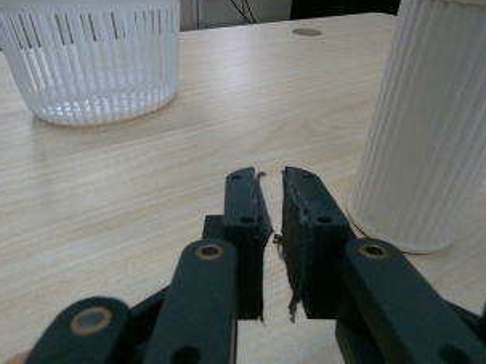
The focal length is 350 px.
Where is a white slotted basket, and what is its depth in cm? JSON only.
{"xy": [82, 48], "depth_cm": 24.0}
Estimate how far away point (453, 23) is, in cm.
12.4
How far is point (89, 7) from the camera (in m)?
0.222
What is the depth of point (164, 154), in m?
0.263
